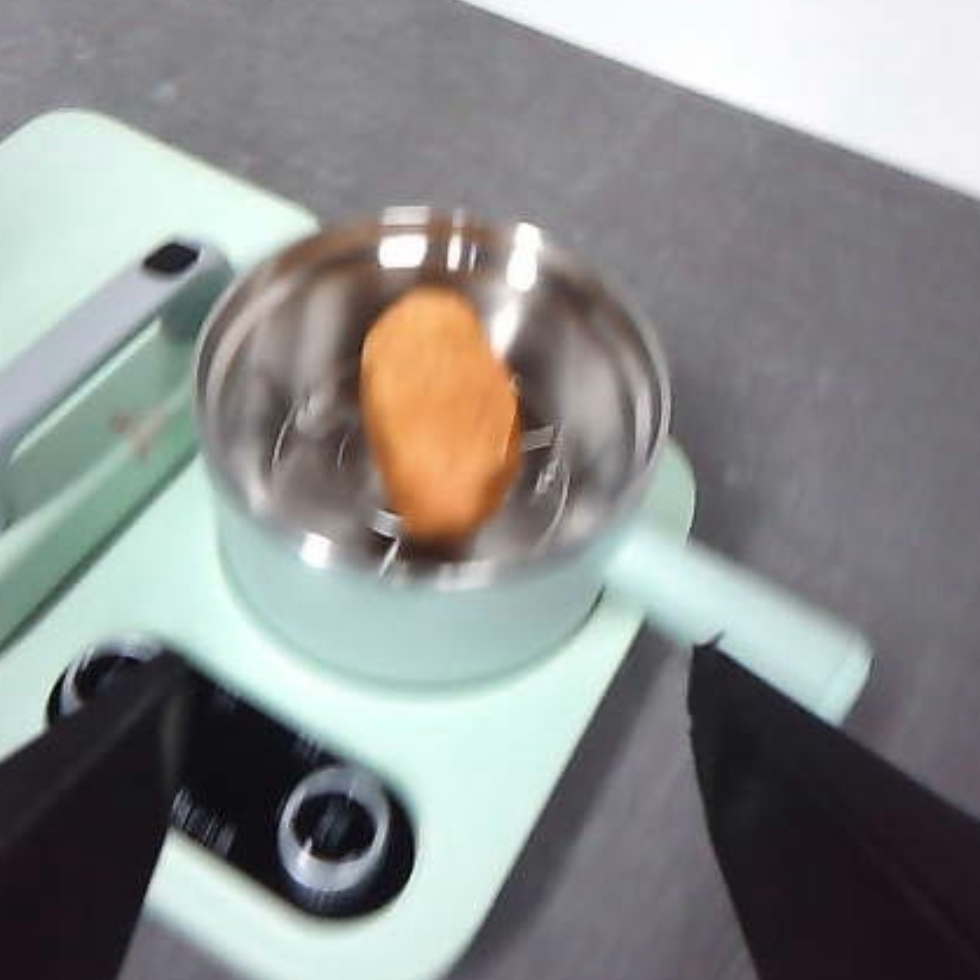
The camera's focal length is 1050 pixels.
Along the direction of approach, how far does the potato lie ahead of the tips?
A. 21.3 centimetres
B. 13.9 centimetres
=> A.
